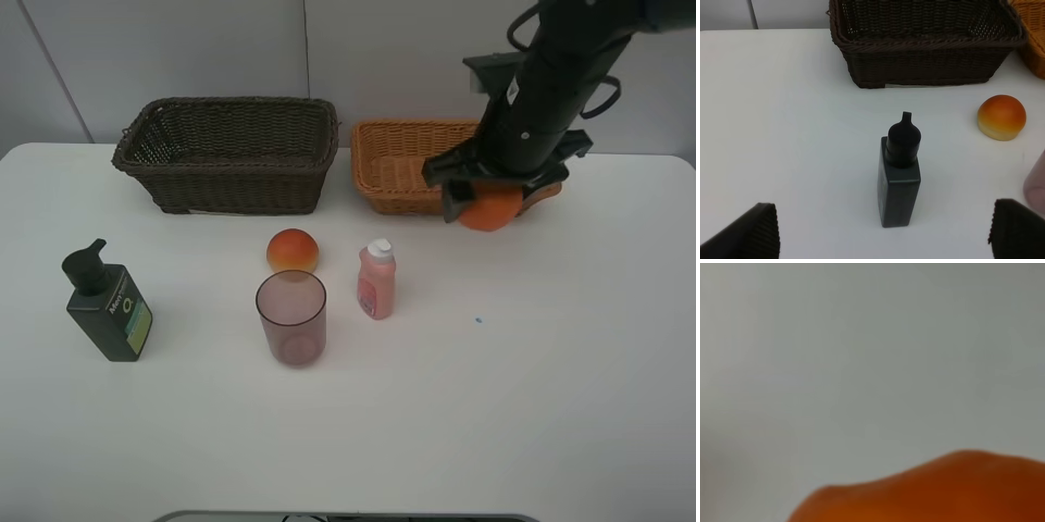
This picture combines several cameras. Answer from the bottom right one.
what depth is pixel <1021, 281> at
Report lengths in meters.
~0.249 m
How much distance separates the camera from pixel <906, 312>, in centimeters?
~25.2 cm
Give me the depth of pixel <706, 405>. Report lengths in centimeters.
~25.8 cm
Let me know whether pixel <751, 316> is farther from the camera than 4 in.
yes
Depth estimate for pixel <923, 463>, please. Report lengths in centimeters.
~25.6 cm
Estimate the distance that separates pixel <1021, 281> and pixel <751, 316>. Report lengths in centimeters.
~9.9 cm
